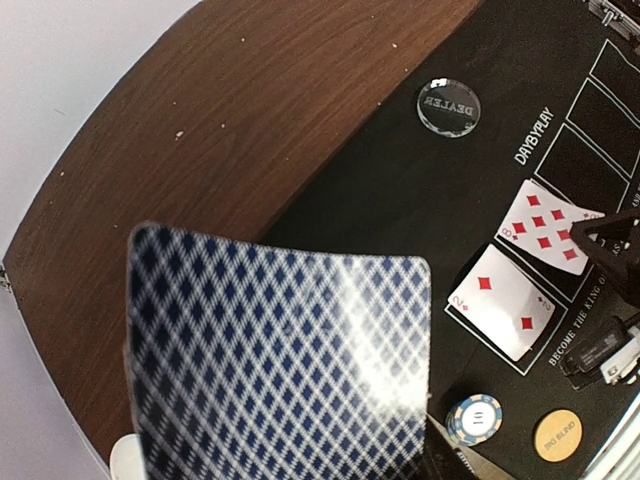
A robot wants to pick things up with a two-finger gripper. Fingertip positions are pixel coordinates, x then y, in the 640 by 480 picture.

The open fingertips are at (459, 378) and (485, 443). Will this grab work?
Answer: Yes

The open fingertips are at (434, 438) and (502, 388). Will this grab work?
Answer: Yes

